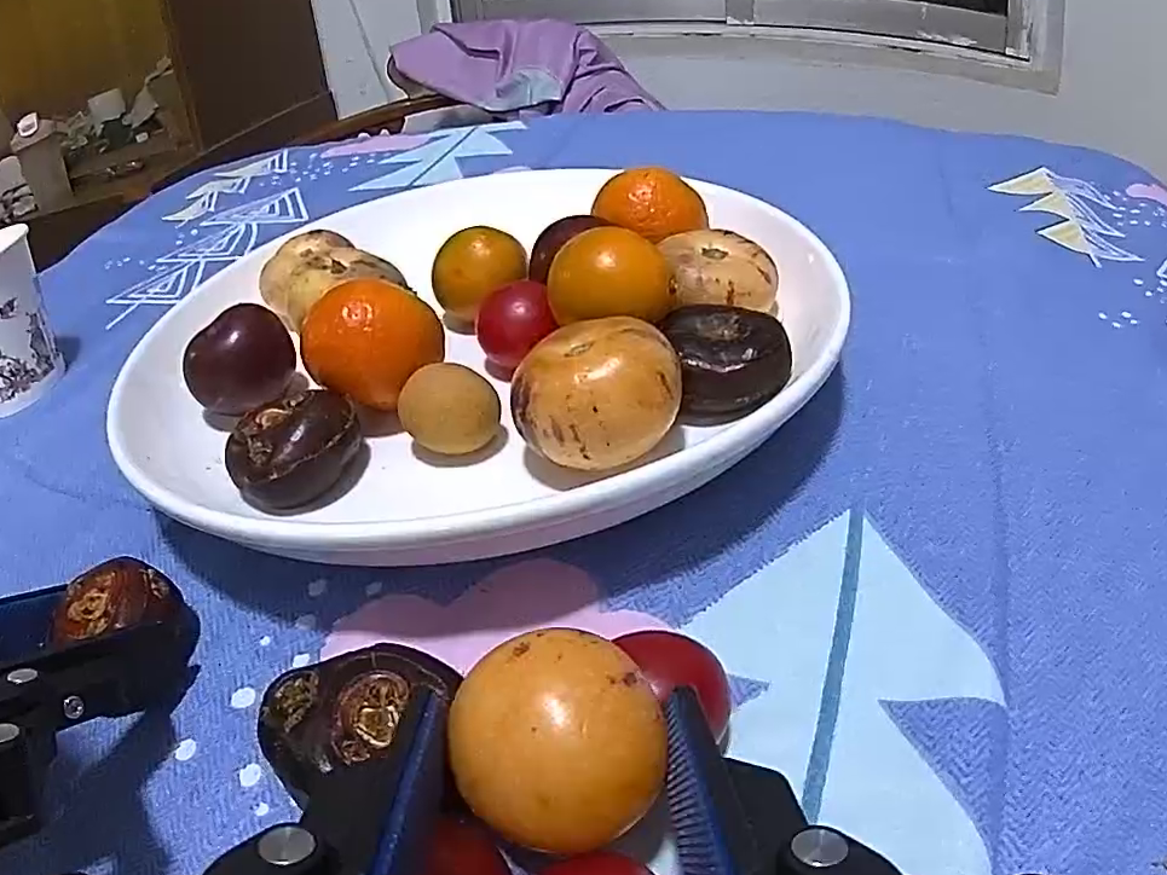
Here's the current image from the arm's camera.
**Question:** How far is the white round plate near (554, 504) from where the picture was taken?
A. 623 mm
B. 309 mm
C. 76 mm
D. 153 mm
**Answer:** D. 153 mm

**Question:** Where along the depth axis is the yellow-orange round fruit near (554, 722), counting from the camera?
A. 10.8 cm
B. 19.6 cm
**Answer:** A. 10.8 cm

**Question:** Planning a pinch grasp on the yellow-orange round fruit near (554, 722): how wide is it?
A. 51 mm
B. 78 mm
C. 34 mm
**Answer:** C. 34 mm

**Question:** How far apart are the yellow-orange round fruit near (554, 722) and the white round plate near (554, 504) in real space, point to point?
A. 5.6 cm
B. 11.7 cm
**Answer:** A. 5.6 cm

